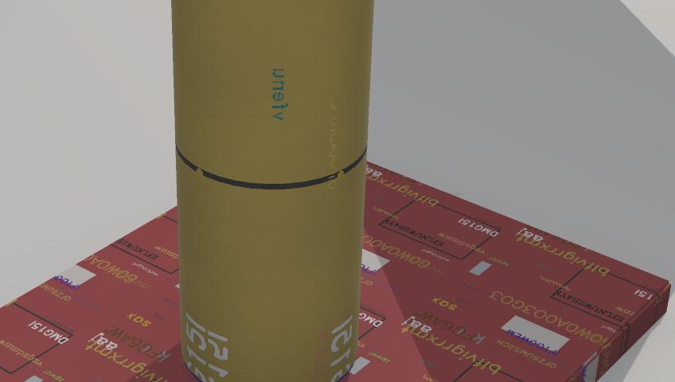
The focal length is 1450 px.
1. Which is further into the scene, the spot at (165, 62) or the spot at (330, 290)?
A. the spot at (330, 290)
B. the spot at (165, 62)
B. the spot at (165, 62)
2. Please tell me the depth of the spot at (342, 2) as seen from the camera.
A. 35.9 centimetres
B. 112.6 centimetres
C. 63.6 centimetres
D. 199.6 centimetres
A. 35.9 centimetres
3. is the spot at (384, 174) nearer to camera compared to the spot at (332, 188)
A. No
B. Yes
A. No
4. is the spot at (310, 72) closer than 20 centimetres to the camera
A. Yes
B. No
B. No
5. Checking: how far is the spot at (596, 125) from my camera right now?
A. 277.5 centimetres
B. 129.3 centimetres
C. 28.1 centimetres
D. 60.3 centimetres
D. 60.3 centimetres
